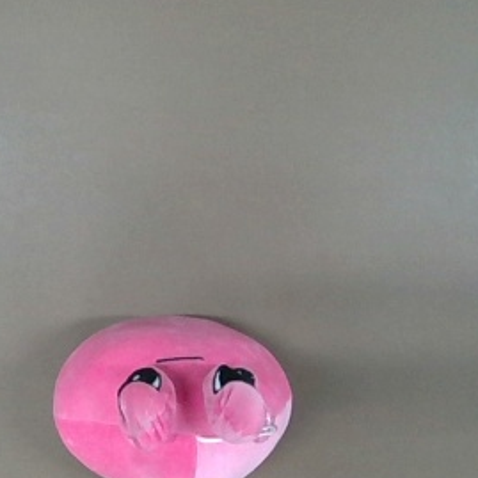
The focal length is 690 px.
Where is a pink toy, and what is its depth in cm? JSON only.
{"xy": [171, 404], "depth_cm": 46.5}
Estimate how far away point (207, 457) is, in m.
0.502
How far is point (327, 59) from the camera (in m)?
0.617
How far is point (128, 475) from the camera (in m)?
0.524
